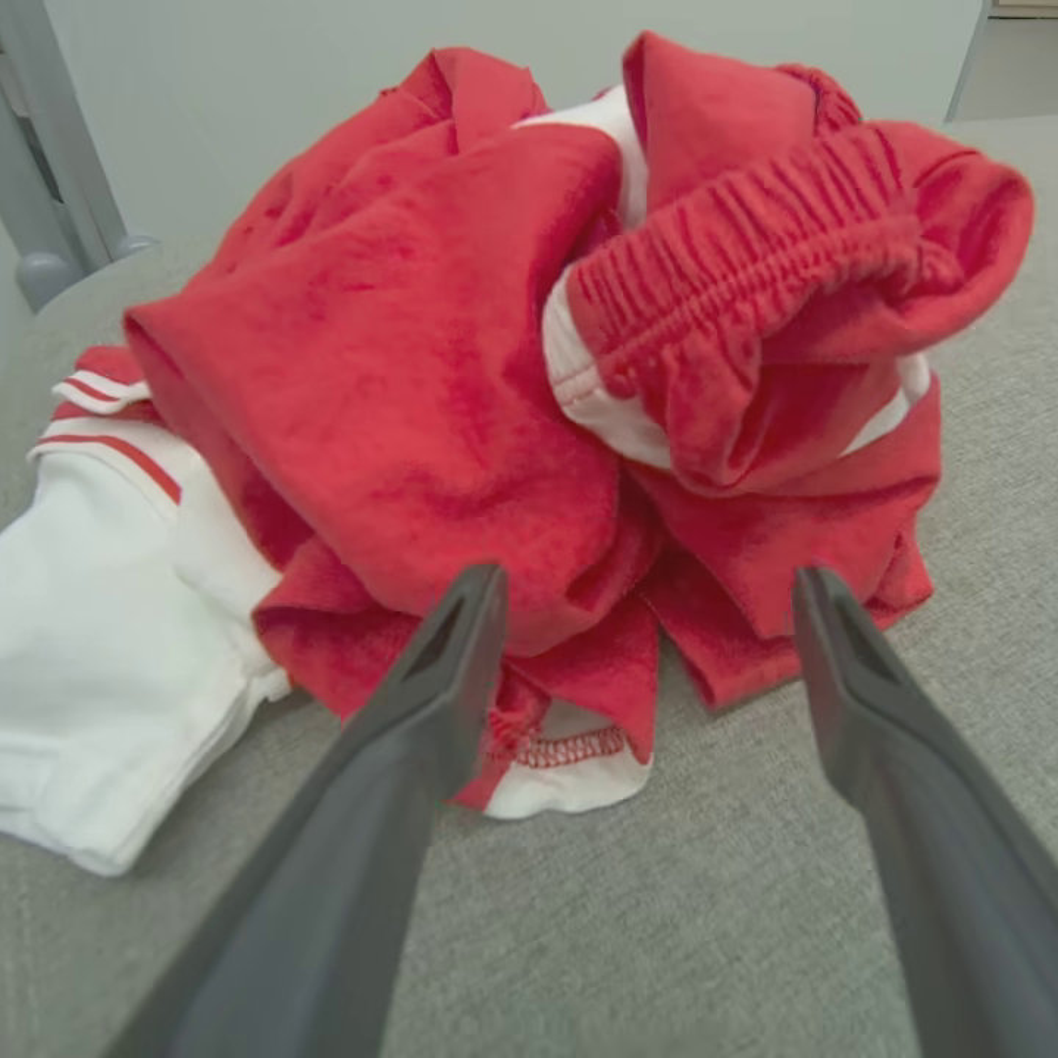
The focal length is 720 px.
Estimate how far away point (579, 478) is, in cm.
13.0
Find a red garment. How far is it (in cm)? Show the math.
Position in the image: (338, 354)
Endpoints: (271, 562), (975, 155)
Size in the image = √((975 − 271)² + (562 − 155)²) = 813 px
True size ≈ 15.4 cm
Distance from the camera = focal length × true size ÷ size in the image = 720 × 15.4 ÷ 813 = 13.6 cm
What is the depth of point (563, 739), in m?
0.153
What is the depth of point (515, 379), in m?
0.129
